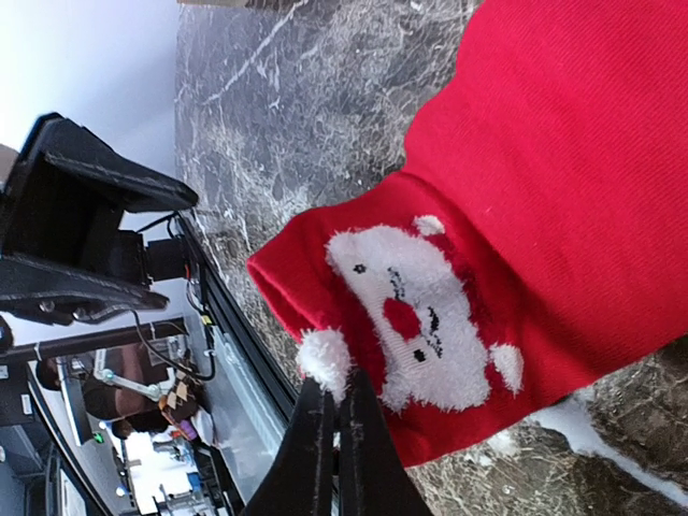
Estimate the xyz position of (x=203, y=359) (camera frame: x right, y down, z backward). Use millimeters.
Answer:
(-221, 171, -585)

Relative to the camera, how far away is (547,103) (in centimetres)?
6.1

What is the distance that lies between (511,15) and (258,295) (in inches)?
9.73

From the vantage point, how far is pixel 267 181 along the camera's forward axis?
228mm

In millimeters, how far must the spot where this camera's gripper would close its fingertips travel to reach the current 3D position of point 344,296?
25

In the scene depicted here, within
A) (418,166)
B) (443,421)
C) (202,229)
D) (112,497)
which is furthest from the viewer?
(112,497)

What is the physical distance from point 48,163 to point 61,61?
586mm

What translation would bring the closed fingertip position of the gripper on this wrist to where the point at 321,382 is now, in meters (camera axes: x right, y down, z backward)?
(-0.003, -0.005, 0.009)

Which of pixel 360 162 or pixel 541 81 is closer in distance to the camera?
pixel 541 81

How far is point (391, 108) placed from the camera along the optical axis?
12.0cm

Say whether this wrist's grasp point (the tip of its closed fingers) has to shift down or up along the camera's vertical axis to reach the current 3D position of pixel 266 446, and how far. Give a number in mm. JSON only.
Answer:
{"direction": "down", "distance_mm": 154}

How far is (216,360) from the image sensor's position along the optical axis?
473mm

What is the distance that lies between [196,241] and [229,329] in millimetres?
168

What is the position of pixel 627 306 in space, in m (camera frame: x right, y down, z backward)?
(0.056, 0.009, -0.054)

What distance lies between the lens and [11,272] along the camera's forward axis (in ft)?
0.35

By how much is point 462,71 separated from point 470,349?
68 millimetres

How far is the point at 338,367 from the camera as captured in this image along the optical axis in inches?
2.98

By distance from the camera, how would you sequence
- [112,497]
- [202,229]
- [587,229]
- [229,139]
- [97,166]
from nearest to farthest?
[587,229]
[97,166]
[229,139]
[202,229]
[112,497]

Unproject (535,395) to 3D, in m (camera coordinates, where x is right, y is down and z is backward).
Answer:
(0.050, 0.033, -0.077)

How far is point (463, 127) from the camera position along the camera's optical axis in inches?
3.23

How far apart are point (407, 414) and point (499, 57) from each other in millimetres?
85

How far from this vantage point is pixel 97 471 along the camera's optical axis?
2.80 metres

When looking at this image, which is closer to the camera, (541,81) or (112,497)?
(541,81)

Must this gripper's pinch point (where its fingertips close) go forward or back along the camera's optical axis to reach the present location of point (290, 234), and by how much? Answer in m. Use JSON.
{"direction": "forward", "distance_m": 0.026}

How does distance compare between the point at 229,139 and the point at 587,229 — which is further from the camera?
the point at 229,139

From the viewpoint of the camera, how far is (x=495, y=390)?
81mm

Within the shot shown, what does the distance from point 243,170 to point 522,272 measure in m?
0.23
